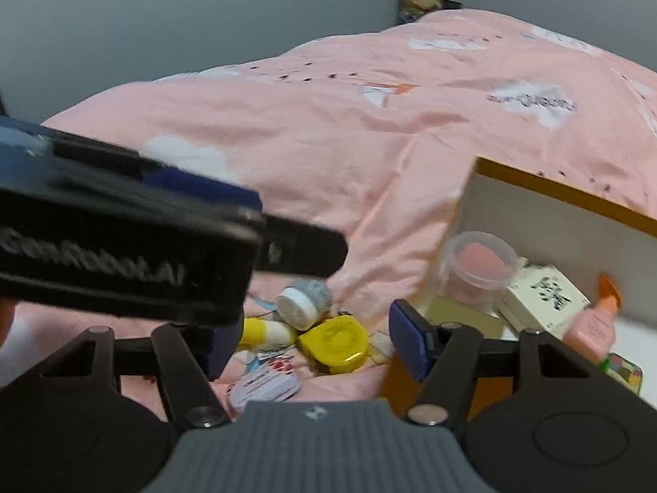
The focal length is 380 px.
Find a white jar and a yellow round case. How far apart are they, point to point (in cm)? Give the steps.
White jar: at (301, 303), depth ≈ 31.0 cm
Yellow round case: at (337, 344), depth ≈ 30.7 cm
Offset in the image plane ≈ 4.6 cm
Depth offset = 31.0 − 30.7 = 0.3 cm
Distance = √(offset in the image plane² + depth offset²) = √(4.6² + 0.3²) = 4.6 cm
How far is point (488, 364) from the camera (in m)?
0.081
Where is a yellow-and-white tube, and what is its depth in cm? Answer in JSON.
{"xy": [266, 334], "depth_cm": 31.6}
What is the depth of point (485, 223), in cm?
33.6
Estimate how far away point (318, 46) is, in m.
0.789
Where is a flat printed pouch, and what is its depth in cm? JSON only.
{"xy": [266, 387], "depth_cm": 26.6}
